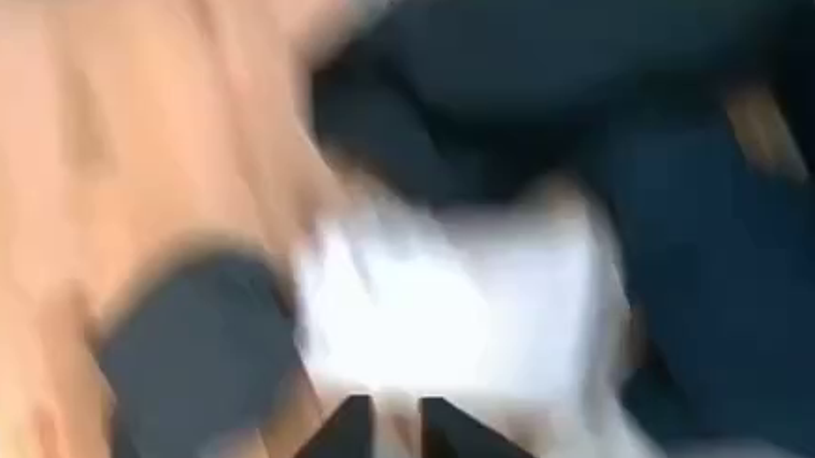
width of the dark grey garment near (199, 361) ... 10 cm.
